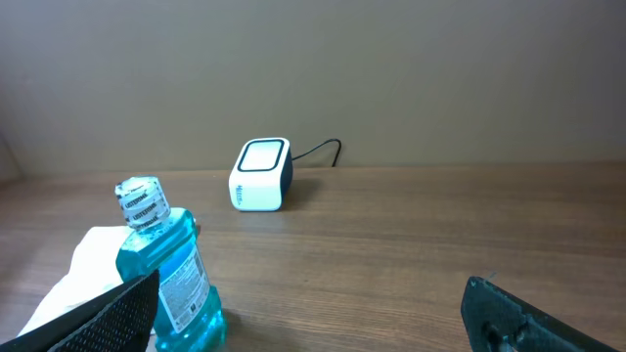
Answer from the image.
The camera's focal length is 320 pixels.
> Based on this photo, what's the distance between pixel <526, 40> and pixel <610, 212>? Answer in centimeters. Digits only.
27.1
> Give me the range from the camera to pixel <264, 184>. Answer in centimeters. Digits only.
50.6
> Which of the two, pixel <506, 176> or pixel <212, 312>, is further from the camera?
pixel <506, 176>
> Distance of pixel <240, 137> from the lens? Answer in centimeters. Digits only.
68.2
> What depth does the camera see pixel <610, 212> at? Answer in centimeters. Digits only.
40.8
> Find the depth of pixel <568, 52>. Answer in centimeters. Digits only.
47.3
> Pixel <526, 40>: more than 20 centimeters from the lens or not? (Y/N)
Y.
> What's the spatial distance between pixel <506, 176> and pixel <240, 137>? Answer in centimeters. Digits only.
50.9
